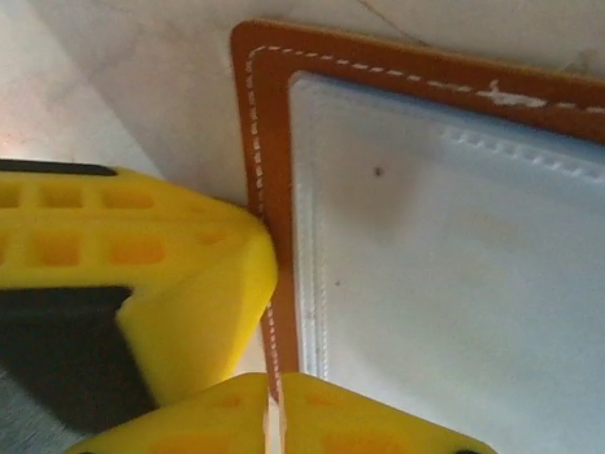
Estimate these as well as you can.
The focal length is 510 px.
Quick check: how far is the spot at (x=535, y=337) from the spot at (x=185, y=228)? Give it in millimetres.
Looks like 58 millimetres.

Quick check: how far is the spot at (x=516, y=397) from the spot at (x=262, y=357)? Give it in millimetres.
Looks like 76 millimetres.

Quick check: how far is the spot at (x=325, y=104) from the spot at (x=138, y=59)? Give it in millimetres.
Looks like 53 millimetres.

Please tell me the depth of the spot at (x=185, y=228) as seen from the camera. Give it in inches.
The depth is 3.6 inches.

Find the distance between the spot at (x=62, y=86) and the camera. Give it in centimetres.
About 13.6 centimetres.

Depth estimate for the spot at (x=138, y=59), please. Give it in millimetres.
Somewhere near 109 millimetres.

